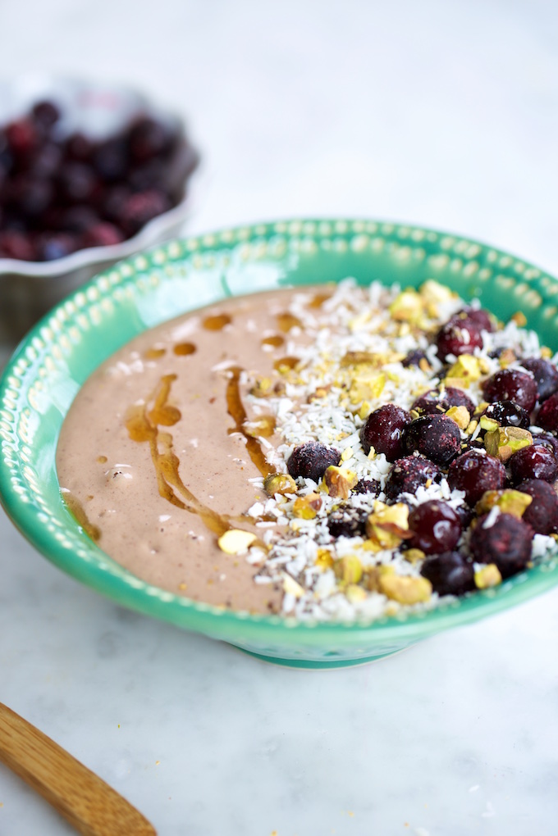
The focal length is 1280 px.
What does the frozen blueberry at <502, 543> measure across in inches? Tell me briefly. Answer: About 0.6 inches, judging by the image.
Find the distance between the frozen blueberry at <502, 543> and the camera. Report lengths in inches. Tell me briefly. Answer: Looks like 11.6 inches.
Along its longest axis, how long is the chopped pistachio piece at <505, 502> in inches? Tell me briefly. Answer: It measures roughly 0.5 inches.
How far does the chopped pistachio piece at <505, 502> lie from the point of view of this shot in inches? Tell me briefly. Answer: 12.1 inches, roughly.
